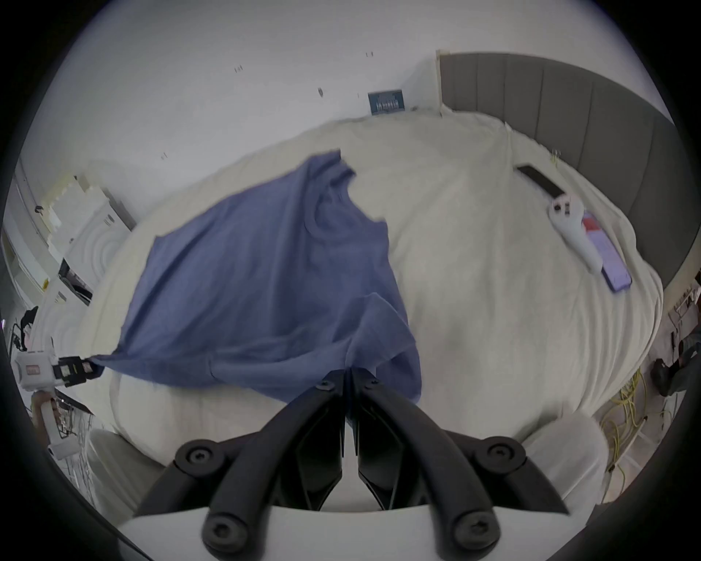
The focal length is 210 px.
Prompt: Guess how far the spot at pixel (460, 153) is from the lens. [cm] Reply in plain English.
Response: Along the camera's viewing axis, the spot at pixel (460, 153) is 35.5 cm out.

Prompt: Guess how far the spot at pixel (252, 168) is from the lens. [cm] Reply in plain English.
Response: Along the camera's viewing axis, the spot at pixel (252, 168) is 61.5 cm out.

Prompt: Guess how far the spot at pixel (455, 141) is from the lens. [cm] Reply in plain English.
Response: Along the camera's viewing axis, the spot at pixel (455, 141) is 39.9 cm out.

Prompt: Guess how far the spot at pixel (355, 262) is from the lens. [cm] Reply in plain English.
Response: Along the camera's viewing axis, the spot at pixel (355, 262) is 24.7 cm out.

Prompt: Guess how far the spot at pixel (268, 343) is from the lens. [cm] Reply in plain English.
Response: Along the camera's viewing axis, the spot at pixel (268, 343) is 20.5 cm out.

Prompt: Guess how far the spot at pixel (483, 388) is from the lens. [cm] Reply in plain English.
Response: Along the camera's viewing axis, the spot at pixel (483, 388) is 14.8 cm out.

